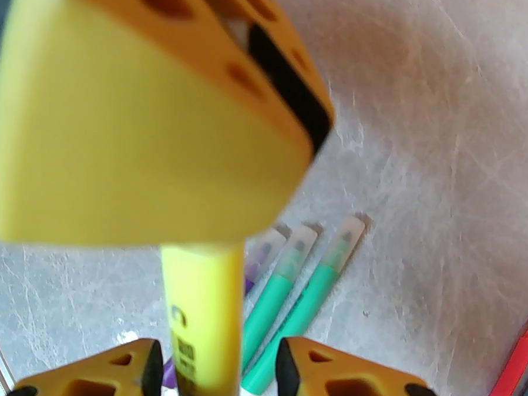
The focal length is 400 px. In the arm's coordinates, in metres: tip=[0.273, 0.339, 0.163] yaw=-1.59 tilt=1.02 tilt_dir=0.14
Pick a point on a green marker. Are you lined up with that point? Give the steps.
Green marker: pixel (256, 381)
Spot straight below the gripper: (217, 343)
Error right in the picture ~ -0.014 m, after correcting for the viewing angle (in raw pixels, the point is right of the landing spot)
Error up in the picture ~ -0.022 m
Picture right, in the arm's axes = (cos(yaw), sin(yaw)) = (cos(-1.59), sin(-1.59)) = (-0.019, -1.000)
Picture up, in the arm's axes = (-sin(yaw), cos(yaw)) = (1.000, -0.019)
Move = error right * picture right + error up * picture up = -0.014 * (-0.019, -1.000) + (-0.022) * (1.000, -0.019) = (-0.022, 0.014) m
Goal = tip + move = (0.273, 0.339) + (-0.022, 0.014) = (0.251, 0.353) m
Distance to move = sqrt((-0.022)**2 + 0.014**2) = 0.026 m
Lined up (within 0.02 m)? 0.026 >= 0.02, so no
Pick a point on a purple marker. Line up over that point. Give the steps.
Purple marker: pixel (264, 251)
Spot straight below the gripper: (217, 343)
Error right in the picture ~ -0.006 m, after correcting for the viewing angle (in raw pixels, the point is right of the landing spot)
Error up in the picture ~ 0.064 m
Picture right, in the arm's axes = (cos(yaw), sin(yaw)) = (cos(-1.59), sin(-1.59)) = (-0.019, -1.000)
Picture up, in the arm's axes = (-sin(yaw), cos(yaw)) = (1.000, -0.019)
Move = error right * picture right + error up * picture up = -0.006 * (-0.019, -1.000) + 0.064 * (1.000, -0.019) = (0.064, 0.005) m
Goal = tip + move = (0.273, 0.339) + (0.064, 0.005) = (0.337, 0.344) m
Distance to move = sqrt(0.064**2 + 0.005**2) = 0.064 m
Already lined up (within 0.02 m)? 0.064 >= 0.02, so no
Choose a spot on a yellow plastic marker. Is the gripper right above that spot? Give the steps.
Yellow plastic marker: pixel (209, 366)
Spot straight below the gripper: (217, 343)
Error right in the picture ~ 0.002 m
Error up in the picture ~ -0.006 m
Picture right, in the arm's axes = (cos(yaw), sin(yaw)) = (cos(-1.59), sin(-1.59)) = (-0.019, -1.000)
Picture up, in the arm's axes = (-sin(yaw), cos(yaw)) = (1.000, -0.019)
Move = error right * picture right + error up * picture up = 0.002 * (-0.019, -1.000) + (-0.006) * (1.000, -0.019) = (-0.006, -0.002) m
Goal = tip + move = (0.273, 0.339) + (-0.006, -0.002) = (0.267, 0.337) m
Distance to move = sqrt((-0.006)**2 + (-0.002)**2) = 0.006 m
Lined up (within 0.02 m)? 0.006 < 0.02, so yes
